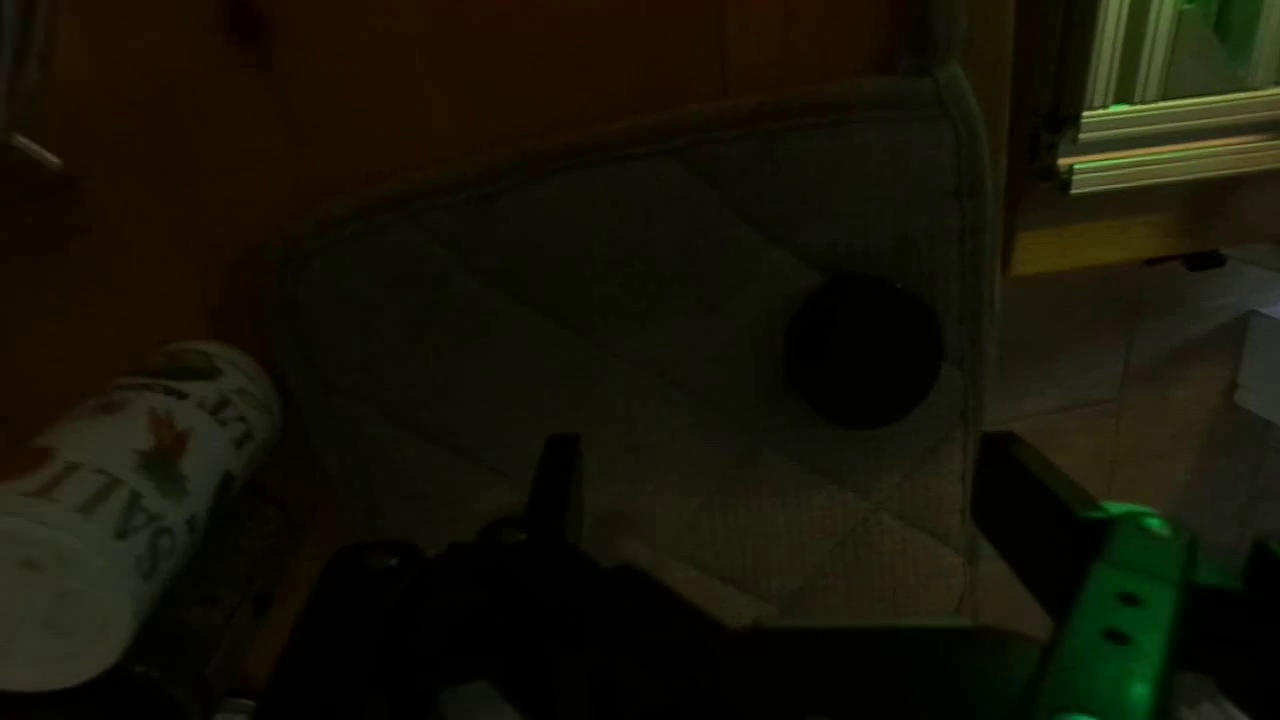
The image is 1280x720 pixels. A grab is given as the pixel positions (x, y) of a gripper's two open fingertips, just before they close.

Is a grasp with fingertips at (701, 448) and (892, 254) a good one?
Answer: No

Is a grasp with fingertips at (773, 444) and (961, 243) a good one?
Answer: Yes

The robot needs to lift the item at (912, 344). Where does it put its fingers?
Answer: [[771, 413], [951, 276]]

